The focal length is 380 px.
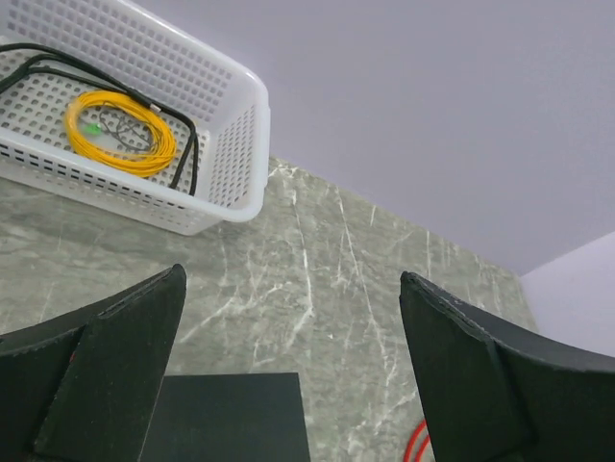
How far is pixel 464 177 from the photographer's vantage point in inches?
26.76

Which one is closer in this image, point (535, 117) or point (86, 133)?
point (86, 133)

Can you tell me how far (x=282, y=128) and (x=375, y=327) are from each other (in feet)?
1.094

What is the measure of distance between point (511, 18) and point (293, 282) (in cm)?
43.6

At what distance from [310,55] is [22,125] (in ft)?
1.138

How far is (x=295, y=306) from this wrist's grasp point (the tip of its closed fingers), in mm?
344

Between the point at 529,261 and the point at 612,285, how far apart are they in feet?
0.538

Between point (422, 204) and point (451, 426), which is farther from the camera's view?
point (422, 204)

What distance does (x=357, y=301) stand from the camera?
555 millimetres

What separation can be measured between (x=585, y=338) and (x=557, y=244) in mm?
207

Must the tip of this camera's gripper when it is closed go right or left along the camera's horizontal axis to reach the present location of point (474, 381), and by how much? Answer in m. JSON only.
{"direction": "right", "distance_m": 0.043}

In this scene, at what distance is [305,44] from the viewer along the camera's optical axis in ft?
1.606

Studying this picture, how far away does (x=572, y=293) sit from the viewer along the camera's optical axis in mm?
843

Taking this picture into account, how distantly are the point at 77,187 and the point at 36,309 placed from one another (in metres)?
0.116

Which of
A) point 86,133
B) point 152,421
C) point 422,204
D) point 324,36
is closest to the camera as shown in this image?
point 152,421

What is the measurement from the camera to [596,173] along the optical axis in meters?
0.680

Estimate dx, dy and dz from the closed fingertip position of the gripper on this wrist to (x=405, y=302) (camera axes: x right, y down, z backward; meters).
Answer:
(0.043, 0.008, 0.010)

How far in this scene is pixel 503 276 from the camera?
0.887 meters

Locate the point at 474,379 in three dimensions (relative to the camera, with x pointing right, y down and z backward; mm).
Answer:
(37, 32, -83)

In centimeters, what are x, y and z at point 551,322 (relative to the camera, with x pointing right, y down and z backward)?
(56.4, 20.6, -85.8)

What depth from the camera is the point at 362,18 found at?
0.466 m

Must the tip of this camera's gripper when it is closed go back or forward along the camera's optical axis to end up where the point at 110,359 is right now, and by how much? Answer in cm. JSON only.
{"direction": "back", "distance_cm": 5.6}

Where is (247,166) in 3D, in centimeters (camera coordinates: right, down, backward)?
(-6.8, -7.6, -43.3)

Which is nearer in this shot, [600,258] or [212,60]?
[212,60]

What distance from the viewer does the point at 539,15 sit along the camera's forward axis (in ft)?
1.529

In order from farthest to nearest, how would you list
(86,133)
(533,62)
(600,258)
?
(600,258) → (533,62) → (86,133)

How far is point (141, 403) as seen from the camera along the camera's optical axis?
11.2 centimetres
